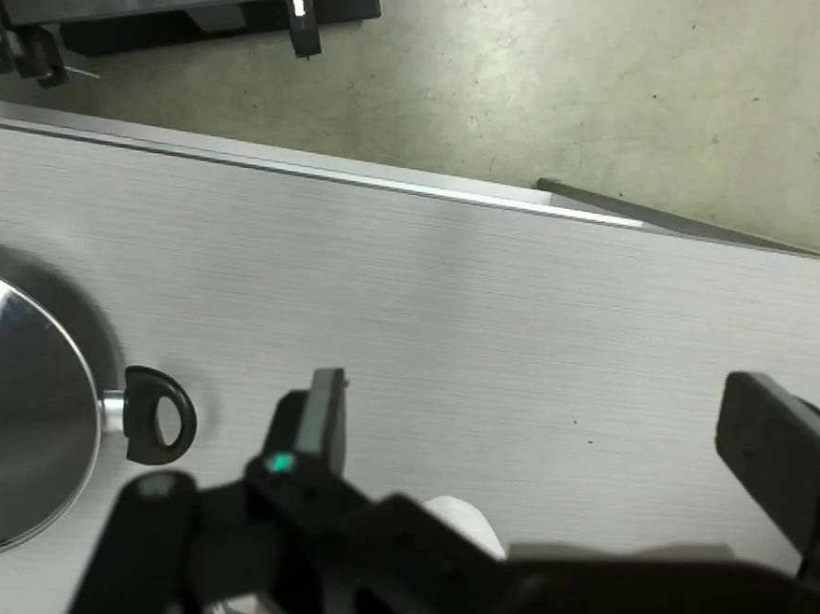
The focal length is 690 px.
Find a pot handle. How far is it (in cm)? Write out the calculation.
Pixel: (152, 387)
Edges: (123, 414), (196, 418)
Span in the image = √((196 - 123)² + (418 - 414)²) = 73 px
Real span ≈ 5.5 cm
Distance from the camera = focal length × real span / span in the image = 690 × 5.5 / 73 = 52.0 cm
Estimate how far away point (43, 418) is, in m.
0.522
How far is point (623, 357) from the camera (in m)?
0.698
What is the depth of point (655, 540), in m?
0.774
